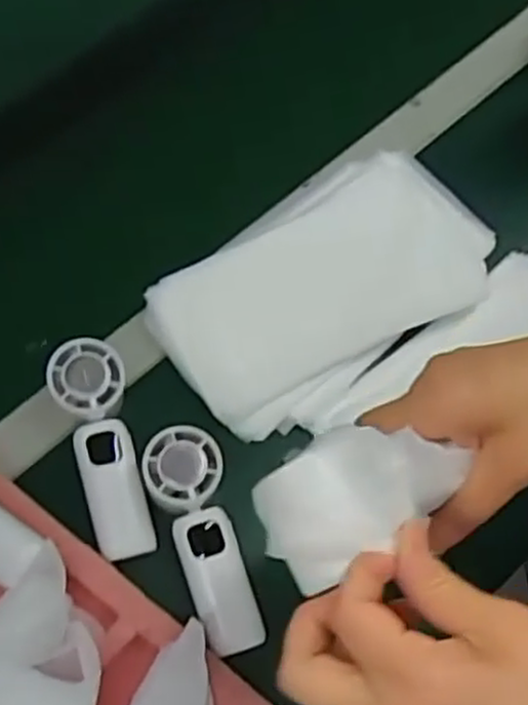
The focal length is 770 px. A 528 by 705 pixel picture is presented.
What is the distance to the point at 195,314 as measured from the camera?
61.4 cm

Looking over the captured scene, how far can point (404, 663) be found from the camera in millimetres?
265

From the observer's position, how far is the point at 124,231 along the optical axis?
2.443 feet

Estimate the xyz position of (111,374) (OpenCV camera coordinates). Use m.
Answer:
(-0.108, 0.016, 0.543)

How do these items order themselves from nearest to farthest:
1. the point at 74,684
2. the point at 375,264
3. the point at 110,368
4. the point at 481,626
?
the point at 481,626, the point at 74,684, the point at 110,368, the point at 375,264

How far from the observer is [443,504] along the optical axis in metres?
0.353

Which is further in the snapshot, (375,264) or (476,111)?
(476,111)

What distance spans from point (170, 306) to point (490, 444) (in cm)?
32.8

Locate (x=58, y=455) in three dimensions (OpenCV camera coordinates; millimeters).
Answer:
(-152, 76, 562)

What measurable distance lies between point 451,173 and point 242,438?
291 millimetres

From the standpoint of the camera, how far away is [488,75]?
764 mm

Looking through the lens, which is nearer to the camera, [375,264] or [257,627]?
[257,627]

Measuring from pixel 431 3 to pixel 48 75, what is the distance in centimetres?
38.4

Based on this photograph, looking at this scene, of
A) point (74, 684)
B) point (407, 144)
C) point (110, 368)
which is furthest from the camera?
point (407, 144)

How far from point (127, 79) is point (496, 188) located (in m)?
0.333

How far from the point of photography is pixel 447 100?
0.748 m

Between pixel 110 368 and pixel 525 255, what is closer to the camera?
pixel 110 368

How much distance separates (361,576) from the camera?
29.9 cm

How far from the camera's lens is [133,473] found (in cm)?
53.6

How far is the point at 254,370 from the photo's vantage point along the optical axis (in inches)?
24.50

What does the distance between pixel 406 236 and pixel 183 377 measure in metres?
0.215

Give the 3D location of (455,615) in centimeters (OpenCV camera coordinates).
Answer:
(7.3, 10.1, 29.1)
